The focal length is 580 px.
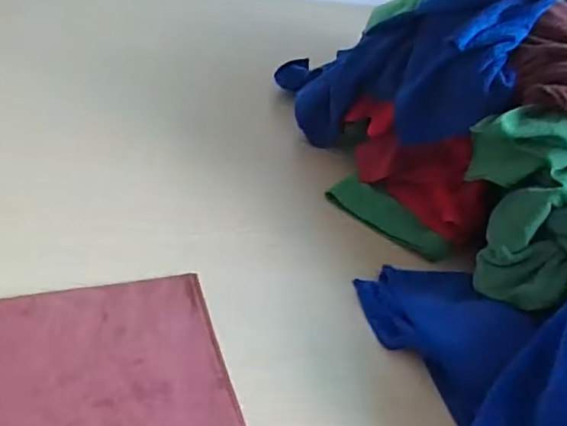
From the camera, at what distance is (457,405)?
504mm

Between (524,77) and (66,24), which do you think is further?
(66,24)

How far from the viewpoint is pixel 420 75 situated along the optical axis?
2.175ft

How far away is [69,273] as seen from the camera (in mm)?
731

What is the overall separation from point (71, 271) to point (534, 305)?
535mm

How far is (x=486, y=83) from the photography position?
2.036 feet

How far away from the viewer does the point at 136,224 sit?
0.778 metres

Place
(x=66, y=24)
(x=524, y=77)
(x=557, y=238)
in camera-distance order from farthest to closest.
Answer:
(x=66, y=24)
(x=524, y=77)
(x=557, y=238)

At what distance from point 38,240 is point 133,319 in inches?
10.75

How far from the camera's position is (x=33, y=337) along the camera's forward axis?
505 millimetres

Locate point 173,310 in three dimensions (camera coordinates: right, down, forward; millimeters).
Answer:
(-102, 90, 550)

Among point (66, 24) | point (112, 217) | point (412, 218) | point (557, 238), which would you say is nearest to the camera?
point (557, 238)

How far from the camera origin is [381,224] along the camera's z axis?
717mm

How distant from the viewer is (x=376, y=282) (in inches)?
24.52

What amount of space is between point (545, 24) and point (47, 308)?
59.2cm

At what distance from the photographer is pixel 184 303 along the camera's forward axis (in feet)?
1.836

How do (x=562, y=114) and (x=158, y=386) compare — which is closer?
(x=158, y=386)

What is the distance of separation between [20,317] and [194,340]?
0.150 meters

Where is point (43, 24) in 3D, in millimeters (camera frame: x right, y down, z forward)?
(-452, -356, 1114)

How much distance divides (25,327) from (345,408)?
28.5 centimetres

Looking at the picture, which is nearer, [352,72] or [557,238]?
[557,238]

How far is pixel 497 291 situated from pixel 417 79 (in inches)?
10.13

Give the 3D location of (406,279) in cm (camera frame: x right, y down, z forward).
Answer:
(13.3, 7.2, 62.4)
